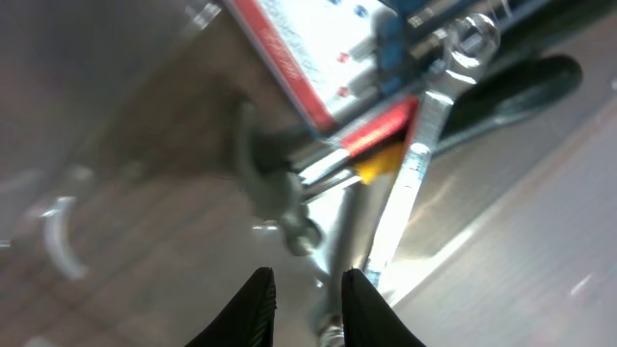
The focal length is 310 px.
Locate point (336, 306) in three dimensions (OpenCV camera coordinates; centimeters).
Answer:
(1.4, 7.0, 16.5)

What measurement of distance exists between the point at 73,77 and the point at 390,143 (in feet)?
0.426

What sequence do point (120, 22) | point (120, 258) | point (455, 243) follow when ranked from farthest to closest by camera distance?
1. point (455, 243)
2. point (120, 258)
3. point (120, 22)

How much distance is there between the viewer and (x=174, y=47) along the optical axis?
12.3 centimetres

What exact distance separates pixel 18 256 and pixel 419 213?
0.187 m

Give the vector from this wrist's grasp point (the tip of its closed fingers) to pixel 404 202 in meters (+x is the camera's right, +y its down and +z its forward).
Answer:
(0.039, -0.022, 0.032)

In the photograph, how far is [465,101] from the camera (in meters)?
0.126

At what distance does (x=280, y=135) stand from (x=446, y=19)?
0.267 feet

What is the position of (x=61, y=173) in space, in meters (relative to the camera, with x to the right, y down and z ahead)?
(-0.105, 0.000, 0.131)

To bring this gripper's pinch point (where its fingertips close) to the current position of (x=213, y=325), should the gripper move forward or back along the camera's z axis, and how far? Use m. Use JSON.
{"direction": "back", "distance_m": 0.035}

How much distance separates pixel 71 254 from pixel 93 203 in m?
0.028

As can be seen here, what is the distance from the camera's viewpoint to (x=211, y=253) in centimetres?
14.8

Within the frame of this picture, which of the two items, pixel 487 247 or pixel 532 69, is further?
pixel 487 247

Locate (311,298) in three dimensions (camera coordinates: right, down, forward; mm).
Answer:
(1, 64, 162)

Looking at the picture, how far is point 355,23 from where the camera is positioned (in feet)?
0.398

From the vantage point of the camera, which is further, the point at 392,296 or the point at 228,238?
the point at 392,296

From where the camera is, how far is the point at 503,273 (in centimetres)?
17.4

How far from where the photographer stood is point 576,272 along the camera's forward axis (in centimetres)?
18.0

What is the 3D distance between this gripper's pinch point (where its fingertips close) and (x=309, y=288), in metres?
0.070

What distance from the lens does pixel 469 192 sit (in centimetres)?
15.7

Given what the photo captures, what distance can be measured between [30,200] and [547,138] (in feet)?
0.789

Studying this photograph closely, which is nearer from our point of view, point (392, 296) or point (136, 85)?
point (136, 85)

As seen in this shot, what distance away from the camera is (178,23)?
0.121m

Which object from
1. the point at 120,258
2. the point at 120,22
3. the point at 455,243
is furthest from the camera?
the point at 455,243

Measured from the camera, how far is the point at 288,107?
135mm

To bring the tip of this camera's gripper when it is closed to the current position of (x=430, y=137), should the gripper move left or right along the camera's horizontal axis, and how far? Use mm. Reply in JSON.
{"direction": "right", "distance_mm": 47}

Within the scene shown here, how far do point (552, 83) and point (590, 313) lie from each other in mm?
158
